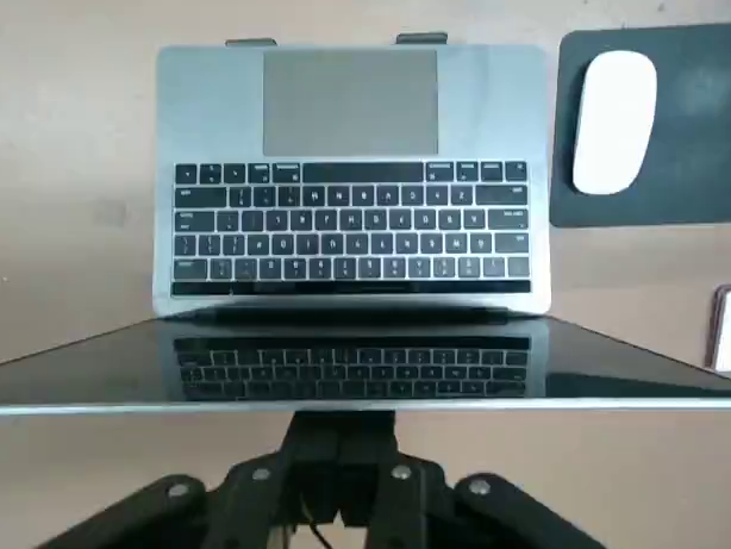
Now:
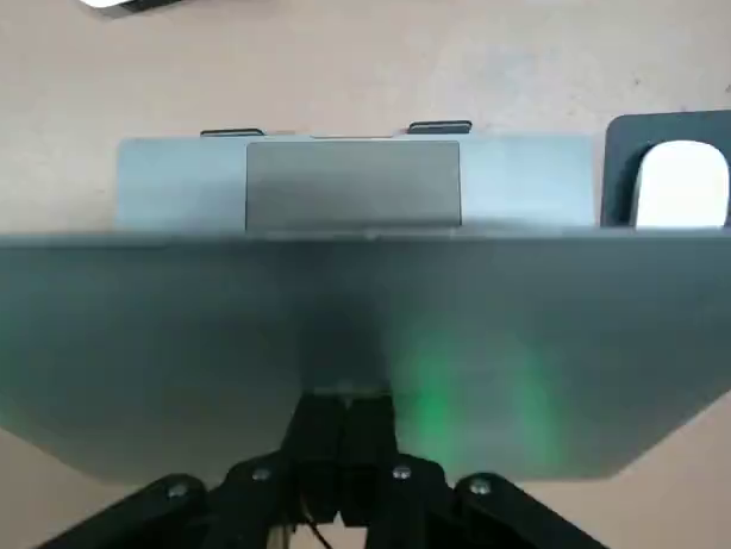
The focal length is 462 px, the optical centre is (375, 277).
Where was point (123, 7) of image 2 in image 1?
out of view
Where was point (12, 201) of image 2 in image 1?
[64, 110]
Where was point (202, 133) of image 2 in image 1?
[227, 43]
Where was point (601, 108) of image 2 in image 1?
[556, 26]
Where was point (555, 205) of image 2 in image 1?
[514, 103]
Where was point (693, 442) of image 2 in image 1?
[633, 316]
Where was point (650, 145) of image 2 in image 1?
[594, 56]
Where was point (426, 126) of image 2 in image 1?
[411, 38]
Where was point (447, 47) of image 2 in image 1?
out of view
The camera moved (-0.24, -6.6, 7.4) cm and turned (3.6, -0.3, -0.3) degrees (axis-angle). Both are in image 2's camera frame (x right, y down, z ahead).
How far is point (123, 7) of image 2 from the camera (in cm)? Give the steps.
Same point in image 1: out of view, so can't triangulate
Estimated depth: about 30.0 cm
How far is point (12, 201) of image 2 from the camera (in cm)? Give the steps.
Same point in image 1: (64, 110)
Lens distortion: small
With the camera's turn undone = (64, 110) rotated by (-3.6, 0.3, 0.3) degrees = (75, 141)
Disparity in x = 75 - 12 = 63 px
Pixels from centre = 75 - 375 = -300 px
Depth = (focal length * move right - pixels from centre * move ahead) / disparity = (462 * (-0.24) - (-300) * 7.4) / 63 = (-110.88 - (-2220)) / 63 = 2109.12 / 63 = 33.5 cm
